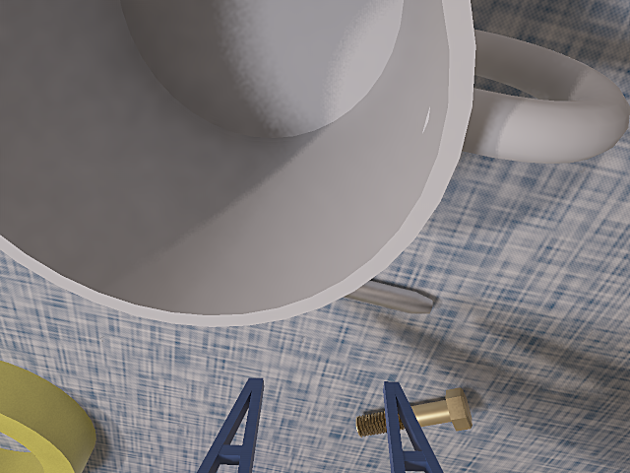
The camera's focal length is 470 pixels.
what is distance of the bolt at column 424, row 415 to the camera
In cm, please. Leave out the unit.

21.5

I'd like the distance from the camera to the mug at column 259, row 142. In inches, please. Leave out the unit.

5.7

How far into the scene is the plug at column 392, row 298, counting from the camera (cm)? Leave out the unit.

17.8

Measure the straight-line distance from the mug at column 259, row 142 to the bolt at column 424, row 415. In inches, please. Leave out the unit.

5.8

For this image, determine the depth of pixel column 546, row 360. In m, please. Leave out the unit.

0.203

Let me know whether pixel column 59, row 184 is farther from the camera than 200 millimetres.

No

